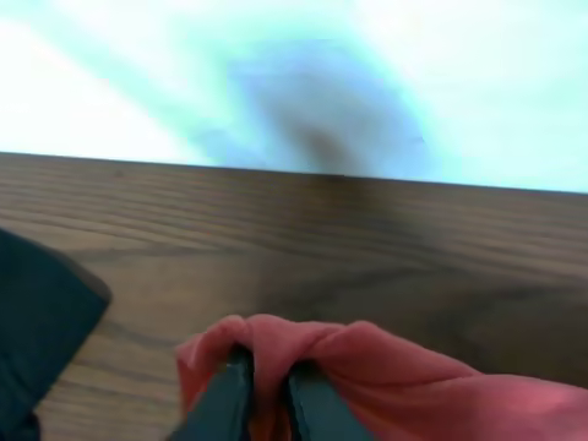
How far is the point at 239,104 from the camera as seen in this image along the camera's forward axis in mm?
238

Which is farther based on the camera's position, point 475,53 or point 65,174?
point 65,174

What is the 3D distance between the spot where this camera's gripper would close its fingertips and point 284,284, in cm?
16.3

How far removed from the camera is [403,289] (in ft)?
0.837

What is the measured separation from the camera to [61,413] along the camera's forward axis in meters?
0.222

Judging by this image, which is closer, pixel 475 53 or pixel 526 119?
pixel 475 53

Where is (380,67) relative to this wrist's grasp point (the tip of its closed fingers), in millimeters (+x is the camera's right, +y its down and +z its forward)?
(50, -111, 109)

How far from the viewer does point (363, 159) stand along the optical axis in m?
0.274

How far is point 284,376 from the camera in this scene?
81 mm

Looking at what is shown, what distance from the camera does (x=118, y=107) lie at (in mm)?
250

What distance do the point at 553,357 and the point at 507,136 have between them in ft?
0.427

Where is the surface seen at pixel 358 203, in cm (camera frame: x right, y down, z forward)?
(4.5, -1.2, 28.4)

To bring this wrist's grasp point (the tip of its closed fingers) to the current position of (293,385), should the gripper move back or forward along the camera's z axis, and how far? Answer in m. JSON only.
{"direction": "back", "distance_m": 0.022}

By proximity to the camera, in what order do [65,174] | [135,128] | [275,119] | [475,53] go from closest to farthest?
1. [475,53]
2. [275,119]
3. [135,128]
4. [65,174]

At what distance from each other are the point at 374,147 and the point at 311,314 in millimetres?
114

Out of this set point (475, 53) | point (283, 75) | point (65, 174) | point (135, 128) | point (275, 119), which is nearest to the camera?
point (475, 53)

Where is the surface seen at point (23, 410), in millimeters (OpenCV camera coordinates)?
(-155, 109, 216)

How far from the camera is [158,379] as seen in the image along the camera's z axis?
0.231 m

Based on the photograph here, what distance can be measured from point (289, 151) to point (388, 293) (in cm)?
11.4

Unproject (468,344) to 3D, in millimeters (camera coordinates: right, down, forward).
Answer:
(103, 73, 240)

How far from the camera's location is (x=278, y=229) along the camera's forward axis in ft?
0.903

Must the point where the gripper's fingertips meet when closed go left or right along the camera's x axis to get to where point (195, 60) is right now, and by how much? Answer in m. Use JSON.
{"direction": "left", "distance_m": 0.046}

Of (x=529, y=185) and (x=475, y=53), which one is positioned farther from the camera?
(x=529, y=185)

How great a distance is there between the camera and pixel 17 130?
28.3 cm

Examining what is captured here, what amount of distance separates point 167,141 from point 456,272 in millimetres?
214

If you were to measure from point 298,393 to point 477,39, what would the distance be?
18.1 centimetres

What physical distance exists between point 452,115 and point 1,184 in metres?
0.325
